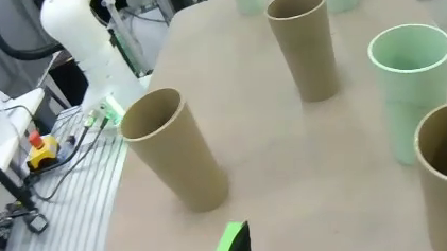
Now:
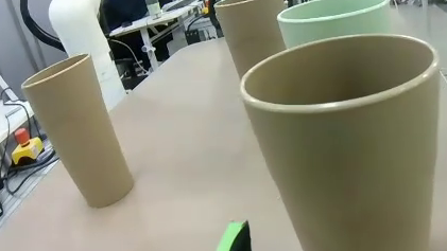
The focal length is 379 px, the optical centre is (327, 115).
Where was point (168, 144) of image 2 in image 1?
[234, 136]
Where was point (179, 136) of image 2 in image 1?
[240, 126]
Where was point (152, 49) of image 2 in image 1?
[112, 2]
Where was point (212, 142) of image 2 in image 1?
[278, 130]
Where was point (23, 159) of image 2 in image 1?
[44, 161]
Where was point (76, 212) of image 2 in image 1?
[183, 220]
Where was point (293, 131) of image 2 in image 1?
out of view
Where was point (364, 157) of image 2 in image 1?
out of view
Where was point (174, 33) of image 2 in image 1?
out of view
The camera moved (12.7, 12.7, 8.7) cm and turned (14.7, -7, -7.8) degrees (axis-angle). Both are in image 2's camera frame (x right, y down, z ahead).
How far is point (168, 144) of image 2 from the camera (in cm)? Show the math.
Match in image 1: (234, 136)
Lens distortion: too large to triangulate
Estimated depth ≈ 48.3 cm
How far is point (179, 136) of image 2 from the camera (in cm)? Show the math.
Match in image 1: (240, 126)
Lens distortion: too large to triangulate
Estimated depth ≈ 50.2 cm
